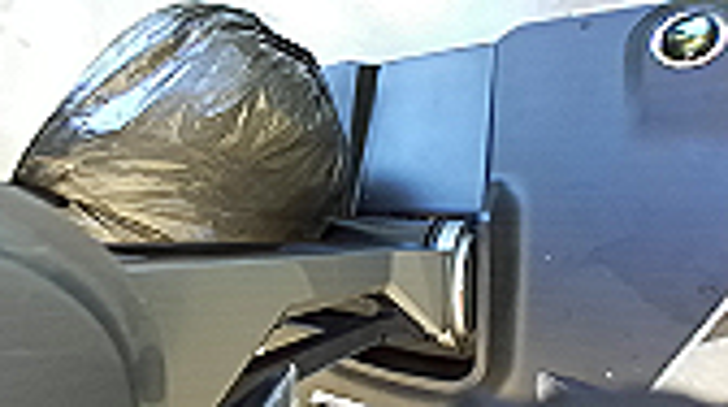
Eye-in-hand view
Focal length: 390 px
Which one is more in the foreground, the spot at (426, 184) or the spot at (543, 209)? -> the spot at (543, 209)
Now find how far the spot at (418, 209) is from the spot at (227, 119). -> 25.4 cm
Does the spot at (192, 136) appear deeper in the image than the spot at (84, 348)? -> yep
